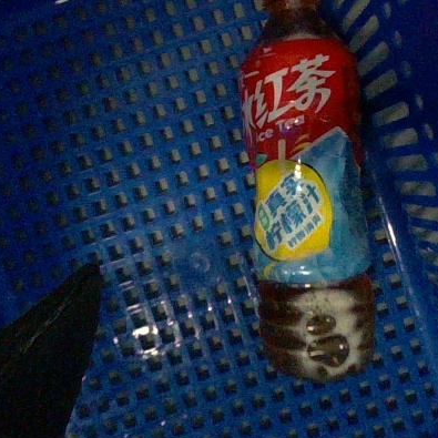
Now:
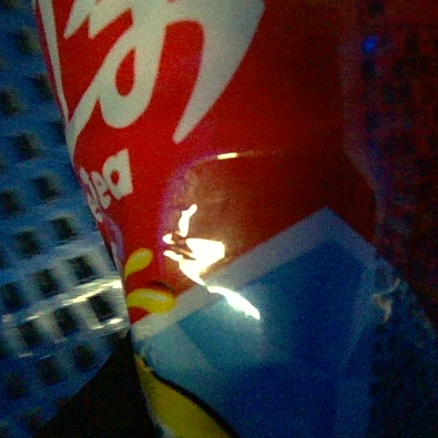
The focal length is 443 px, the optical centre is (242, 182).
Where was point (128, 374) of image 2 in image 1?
on the gripper
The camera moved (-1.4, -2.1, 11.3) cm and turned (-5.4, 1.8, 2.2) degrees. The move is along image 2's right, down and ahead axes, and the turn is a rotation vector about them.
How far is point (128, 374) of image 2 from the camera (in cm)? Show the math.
Same point in image 1: it moves with the camera, so can't triangulate
Depth by eye ~ 6.8 cm
